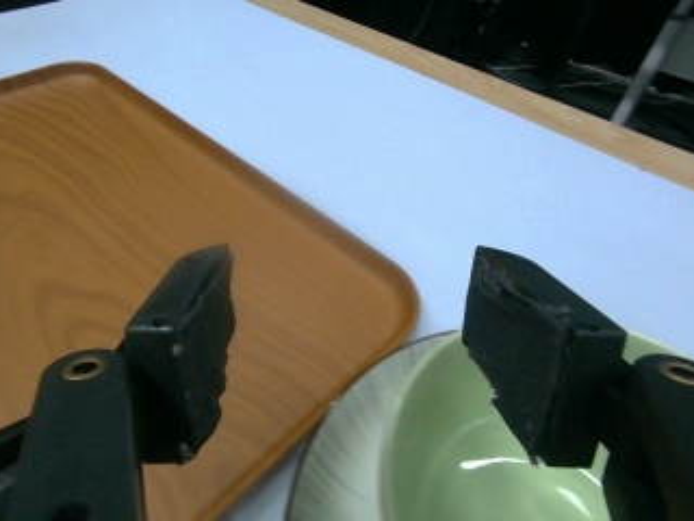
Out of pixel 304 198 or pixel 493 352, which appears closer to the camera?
pixel 493 352

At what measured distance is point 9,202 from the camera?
0.27m

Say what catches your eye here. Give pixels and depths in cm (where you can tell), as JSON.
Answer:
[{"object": "tray", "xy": [7, 218], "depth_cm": 26.4}, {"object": "bowl", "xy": [408, 435]}]

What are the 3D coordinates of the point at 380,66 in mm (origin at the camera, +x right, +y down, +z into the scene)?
(32, -189, 463)

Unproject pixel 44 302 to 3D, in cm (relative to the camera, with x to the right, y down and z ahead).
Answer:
(-15.4, 2.2, 22.6)

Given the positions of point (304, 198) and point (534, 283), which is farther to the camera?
point (304, 198)

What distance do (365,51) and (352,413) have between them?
1.344 ft

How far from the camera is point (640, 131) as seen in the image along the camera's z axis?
5.117ft

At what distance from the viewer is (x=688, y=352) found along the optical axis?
0.25 metres

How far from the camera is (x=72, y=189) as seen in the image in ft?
0.95

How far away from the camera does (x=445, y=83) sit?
0.49 m

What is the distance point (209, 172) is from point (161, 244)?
7.3 centimetres

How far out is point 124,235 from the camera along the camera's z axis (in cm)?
26.5

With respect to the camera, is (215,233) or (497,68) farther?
(497,68)

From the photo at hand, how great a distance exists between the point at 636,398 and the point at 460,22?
75.02 inches

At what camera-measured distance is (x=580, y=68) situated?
1678mm

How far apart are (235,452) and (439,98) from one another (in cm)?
34.6

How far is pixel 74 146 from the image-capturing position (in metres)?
0.32
